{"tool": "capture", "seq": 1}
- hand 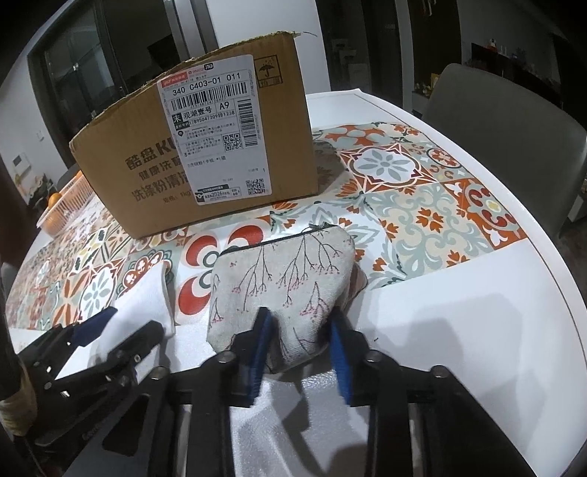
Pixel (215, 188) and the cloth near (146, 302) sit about 4.7 in from each other.
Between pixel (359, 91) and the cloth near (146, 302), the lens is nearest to the cloth near (146, 302).
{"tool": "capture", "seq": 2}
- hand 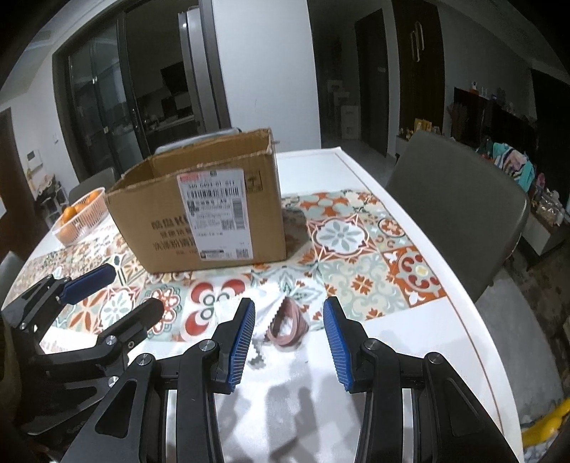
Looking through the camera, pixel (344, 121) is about 118.1 in away.
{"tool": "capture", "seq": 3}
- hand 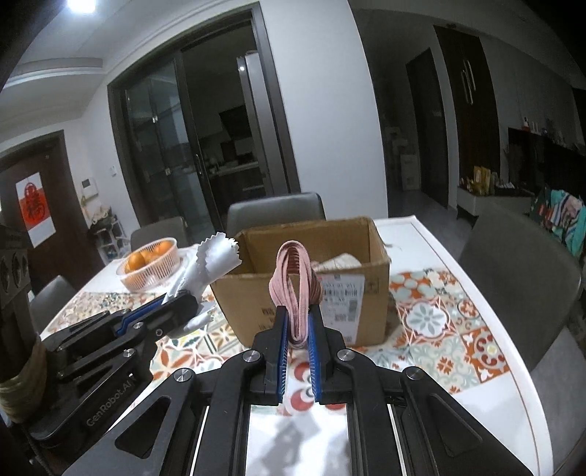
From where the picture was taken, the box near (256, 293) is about 11.0 in away.
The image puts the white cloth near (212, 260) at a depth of 6.0 in.
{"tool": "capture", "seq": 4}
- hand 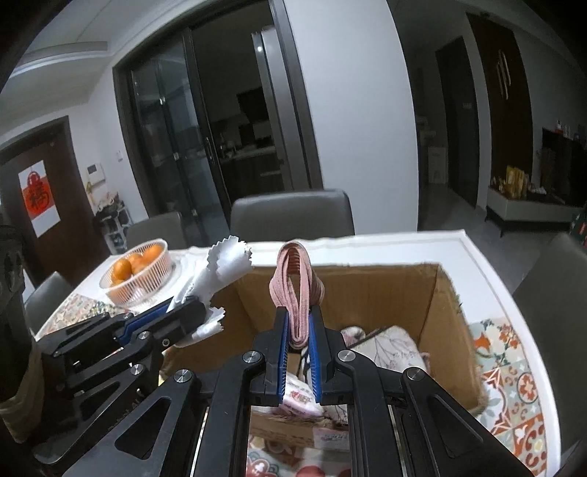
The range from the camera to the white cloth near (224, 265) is 5.7 in.
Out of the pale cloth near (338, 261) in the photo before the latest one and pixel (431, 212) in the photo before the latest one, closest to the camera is the pale cloth near (338, 261) in the photo before the latest one.
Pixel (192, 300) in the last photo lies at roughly 5.2 in from the camera.
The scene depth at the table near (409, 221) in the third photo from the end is 13.0 in.
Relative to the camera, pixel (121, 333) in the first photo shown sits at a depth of 5.8 in.
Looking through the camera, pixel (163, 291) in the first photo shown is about 6.6 in away.
